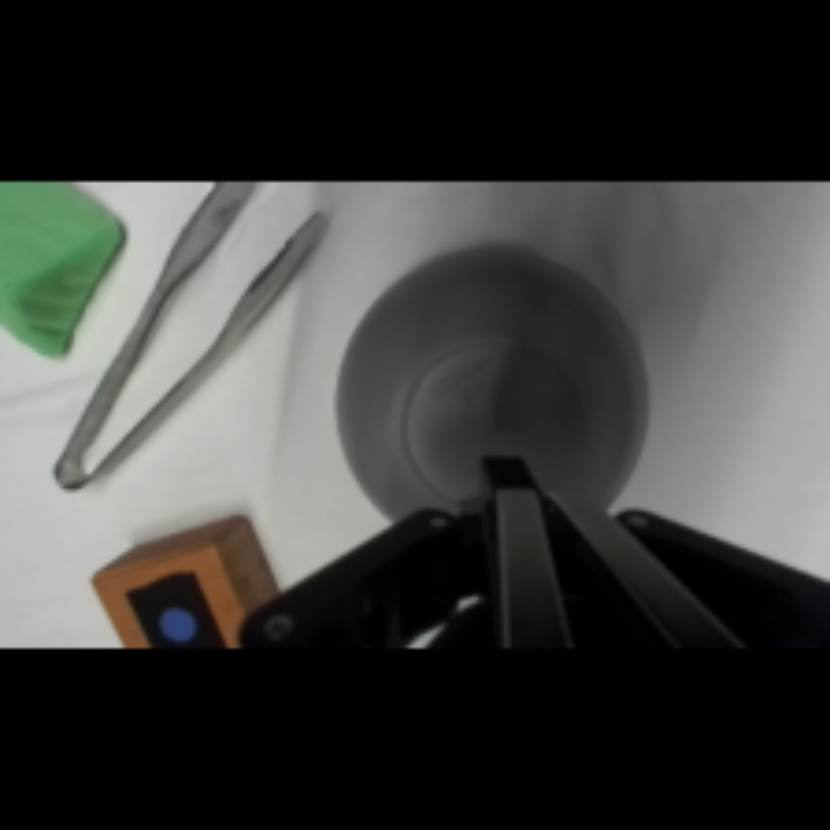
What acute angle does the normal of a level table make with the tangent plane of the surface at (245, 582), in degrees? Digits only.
8
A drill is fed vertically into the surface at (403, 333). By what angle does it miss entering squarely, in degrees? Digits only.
26
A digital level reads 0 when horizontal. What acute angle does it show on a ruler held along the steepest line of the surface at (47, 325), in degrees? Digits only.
80
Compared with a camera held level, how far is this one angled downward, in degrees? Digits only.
78
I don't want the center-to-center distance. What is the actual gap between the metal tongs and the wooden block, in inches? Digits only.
2.0
